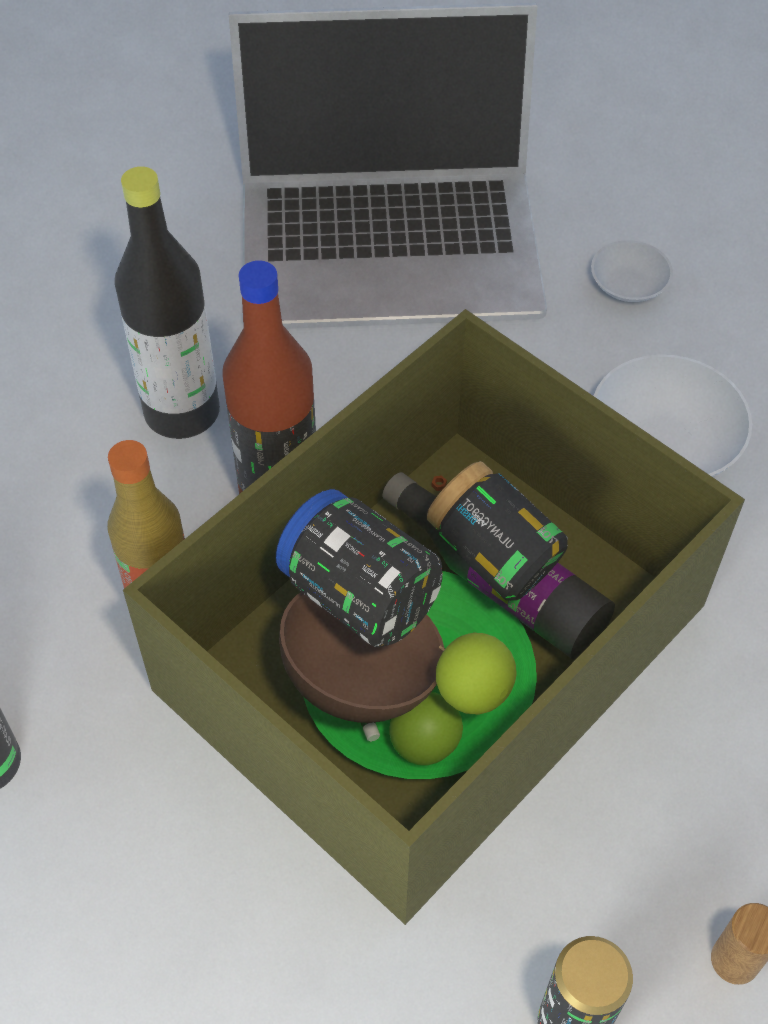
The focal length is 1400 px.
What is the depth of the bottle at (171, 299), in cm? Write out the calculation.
Physical size ≈ 7.4 cm
Edge pixels: (120, 310), (202, 294)
Size in the image = √((202 - 120)² + (310 - 294)²) = 84 px
Depth = focal length · physical size / size in the image = 1400 · 7.4 / 84 = 123.3 cm
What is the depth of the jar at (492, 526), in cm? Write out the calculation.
Physical size ≈ 11.1 cm
Edge pixels: (448, 483), (544, 576)
Size in the image = √((544 - 448)² + (576 - 483)²) = 134 px
Depth = focal length · physical size / size in the image = 1400 · 11.1 / 134 = 116.0 cm
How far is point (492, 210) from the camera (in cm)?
153.5
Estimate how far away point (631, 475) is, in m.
1.21
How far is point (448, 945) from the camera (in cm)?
109.3
